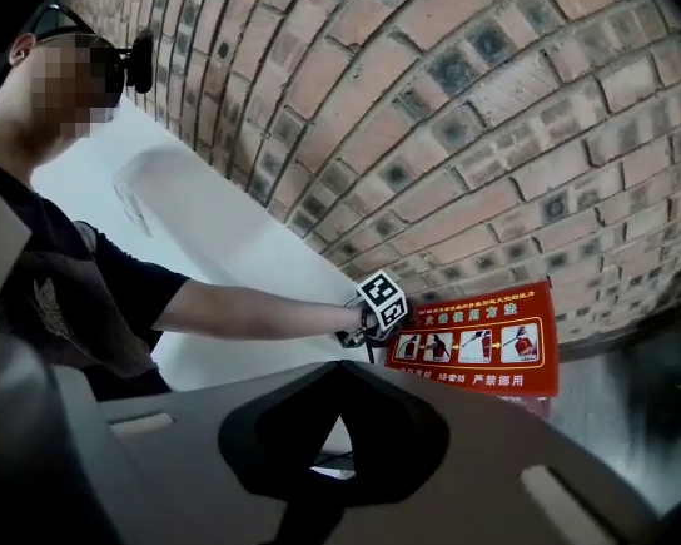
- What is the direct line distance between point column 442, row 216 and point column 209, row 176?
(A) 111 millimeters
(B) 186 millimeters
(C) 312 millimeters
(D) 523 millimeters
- (D) 523 millimeters
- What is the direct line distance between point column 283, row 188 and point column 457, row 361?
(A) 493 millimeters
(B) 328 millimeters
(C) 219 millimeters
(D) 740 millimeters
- (A) 493 millimeters
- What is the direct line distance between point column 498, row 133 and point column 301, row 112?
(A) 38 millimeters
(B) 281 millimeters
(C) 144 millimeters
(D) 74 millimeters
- (B) 281 millimeters
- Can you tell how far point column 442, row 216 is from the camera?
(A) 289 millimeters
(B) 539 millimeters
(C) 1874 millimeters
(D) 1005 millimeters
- (A) 289 millimeters
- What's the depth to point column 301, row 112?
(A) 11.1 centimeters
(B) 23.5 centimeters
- (B) 23.5 centimeters
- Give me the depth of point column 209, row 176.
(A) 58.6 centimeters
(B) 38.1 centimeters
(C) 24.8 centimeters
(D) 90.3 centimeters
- (B) 38.1 centimeters
